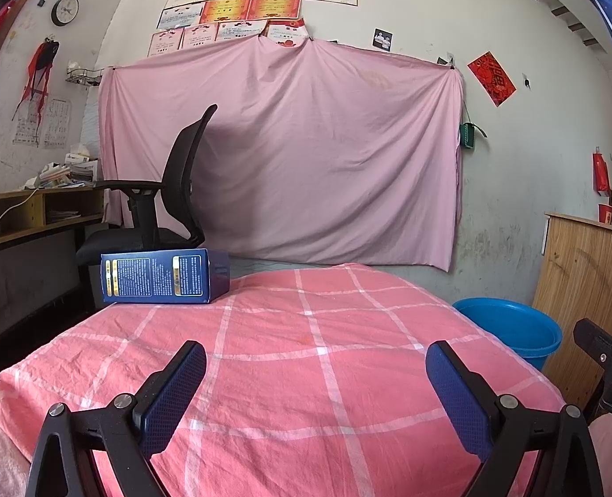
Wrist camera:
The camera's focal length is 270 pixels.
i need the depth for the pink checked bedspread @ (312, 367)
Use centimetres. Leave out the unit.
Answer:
23
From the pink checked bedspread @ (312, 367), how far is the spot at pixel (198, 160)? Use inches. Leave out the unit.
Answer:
45
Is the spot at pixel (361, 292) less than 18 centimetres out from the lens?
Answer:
no
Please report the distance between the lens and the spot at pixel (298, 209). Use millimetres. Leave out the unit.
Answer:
1212
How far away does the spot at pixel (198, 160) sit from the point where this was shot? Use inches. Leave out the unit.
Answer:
45
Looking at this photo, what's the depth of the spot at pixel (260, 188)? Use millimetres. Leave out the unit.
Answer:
1185
